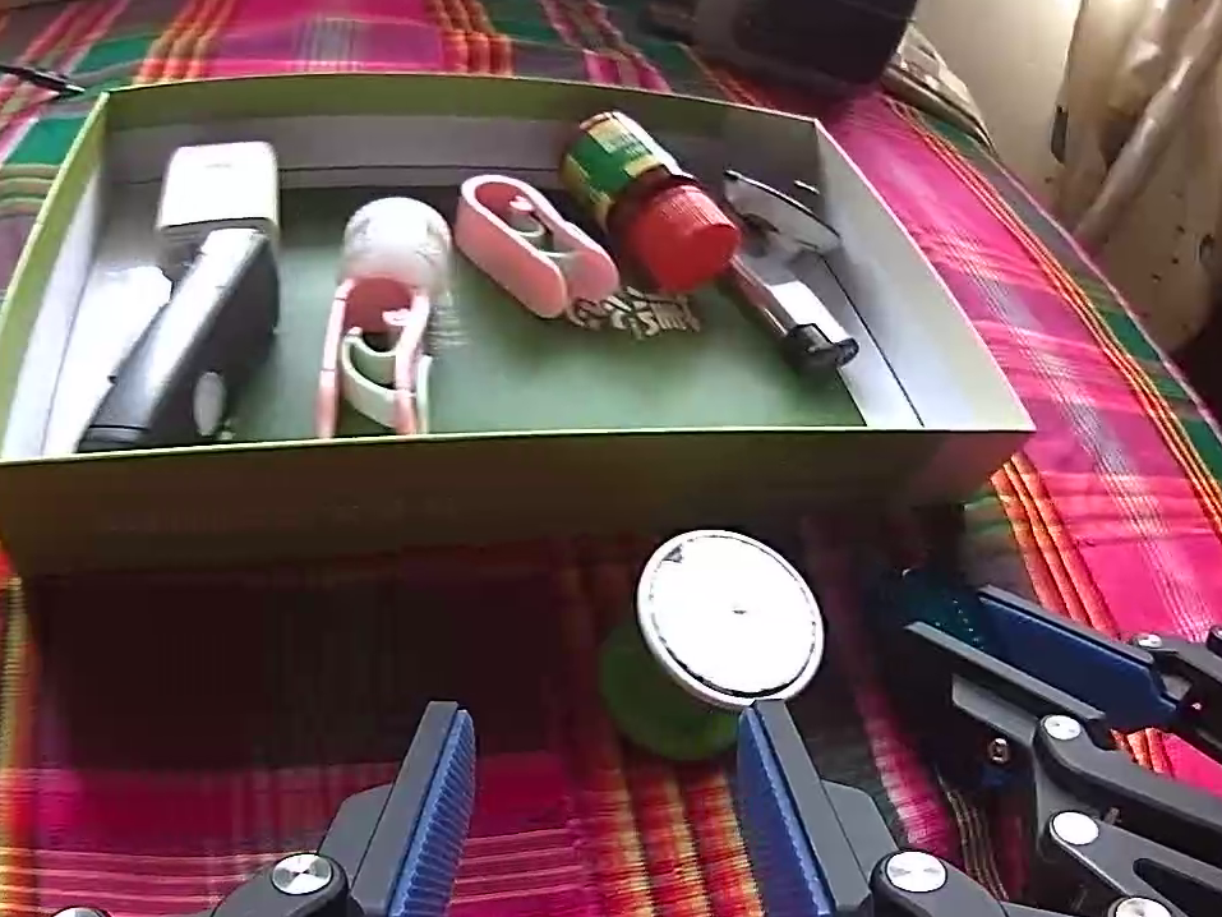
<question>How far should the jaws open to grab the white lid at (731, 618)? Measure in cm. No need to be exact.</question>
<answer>3</answer>
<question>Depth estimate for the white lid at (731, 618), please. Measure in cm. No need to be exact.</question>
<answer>13</answer>
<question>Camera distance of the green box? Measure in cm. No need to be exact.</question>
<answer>20</answer>
